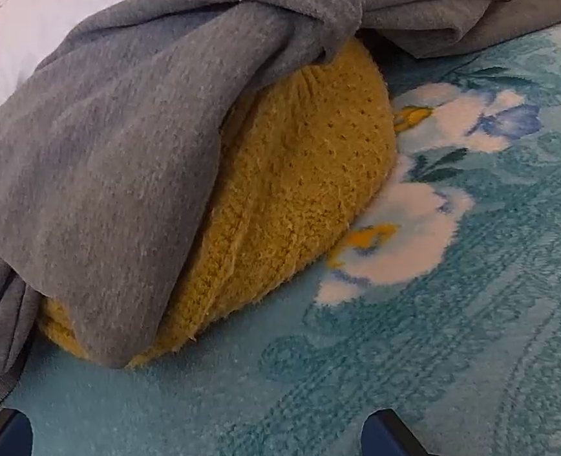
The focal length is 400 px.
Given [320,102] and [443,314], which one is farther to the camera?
[320,102]

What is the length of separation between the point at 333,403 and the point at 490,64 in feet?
0.67

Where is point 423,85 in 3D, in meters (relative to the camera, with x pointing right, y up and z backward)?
(0.085, 0.084, -0.211)

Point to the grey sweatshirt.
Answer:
[121,150]

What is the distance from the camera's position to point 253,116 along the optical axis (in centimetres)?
14.3

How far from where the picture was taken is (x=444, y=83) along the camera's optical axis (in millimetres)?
203

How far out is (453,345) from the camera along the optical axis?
0.11m

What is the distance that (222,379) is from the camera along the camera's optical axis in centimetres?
13.4

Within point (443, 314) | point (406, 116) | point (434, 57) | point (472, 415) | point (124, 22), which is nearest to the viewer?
point (472, 415)

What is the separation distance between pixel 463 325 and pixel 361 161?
8.0cm

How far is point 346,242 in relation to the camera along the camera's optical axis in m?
0.16

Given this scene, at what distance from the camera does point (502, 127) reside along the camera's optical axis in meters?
0.16

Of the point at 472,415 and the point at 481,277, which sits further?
the point at 481,277

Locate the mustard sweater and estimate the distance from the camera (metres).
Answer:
[303,176], 0.154 metres

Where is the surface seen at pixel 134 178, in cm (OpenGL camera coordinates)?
(-4.5, 1.6, -11.8)

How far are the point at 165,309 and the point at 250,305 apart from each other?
0.03 meters

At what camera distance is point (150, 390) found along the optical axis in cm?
14.4

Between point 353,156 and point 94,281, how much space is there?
0.365ft

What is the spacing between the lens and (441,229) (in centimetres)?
13.9
